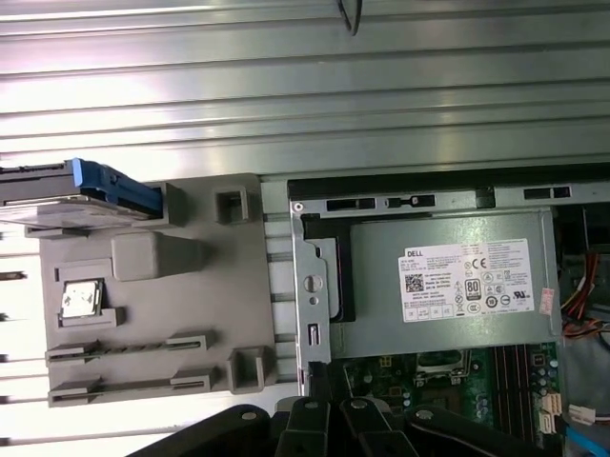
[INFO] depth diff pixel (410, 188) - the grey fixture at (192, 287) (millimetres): -154
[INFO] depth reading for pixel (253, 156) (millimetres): 378
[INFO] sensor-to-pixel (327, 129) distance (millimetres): 381
